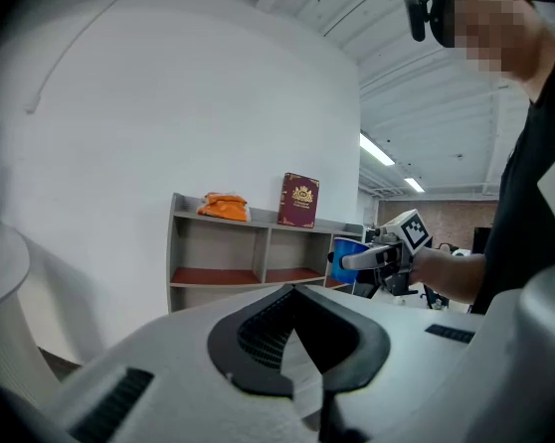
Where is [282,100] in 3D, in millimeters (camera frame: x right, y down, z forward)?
(17, -618, 635)

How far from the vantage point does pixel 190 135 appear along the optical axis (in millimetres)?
493

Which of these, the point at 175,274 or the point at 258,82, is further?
the point at 258,82

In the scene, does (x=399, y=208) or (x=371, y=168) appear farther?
(x=399, y=208)

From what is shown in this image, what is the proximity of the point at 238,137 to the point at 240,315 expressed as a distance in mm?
656

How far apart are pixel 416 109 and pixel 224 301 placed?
8.313ft

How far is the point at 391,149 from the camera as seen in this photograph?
2.24 metres

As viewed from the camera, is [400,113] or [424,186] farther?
[424,186]

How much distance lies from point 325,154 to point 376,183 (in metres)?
4.10

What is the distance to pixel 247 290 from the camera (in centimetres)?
63.5

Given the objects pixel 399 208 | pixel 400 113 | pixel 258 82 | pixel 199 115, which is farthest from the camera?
pixel 399 208

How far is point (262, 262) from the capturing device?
21.38 inches

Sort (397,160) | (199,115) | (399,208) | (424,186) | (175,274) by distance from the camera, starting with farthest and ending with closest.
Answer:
(399,208), (424,186), (397,160), (199,115), (175,274)

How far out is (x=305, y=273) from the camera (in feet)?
2.23

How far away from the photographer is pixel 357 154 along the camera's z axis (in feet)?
2.98

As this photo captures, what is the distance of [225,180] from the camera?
0.57 meters

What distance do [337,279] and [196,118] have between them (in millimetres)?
717

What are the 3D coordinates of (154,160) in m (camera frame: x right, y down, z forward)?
(-0.456, -0.216, 0.449)

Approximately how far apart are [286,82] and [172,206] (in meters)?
0.83

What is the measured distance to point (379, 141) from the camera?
7.051 feet

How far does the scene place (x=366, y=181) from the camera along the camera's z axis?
397.2 cm

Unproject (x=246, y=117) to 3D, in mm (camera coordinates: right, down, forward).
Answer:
(-146, -454, 572)

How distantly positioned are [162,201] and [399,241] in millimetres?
695
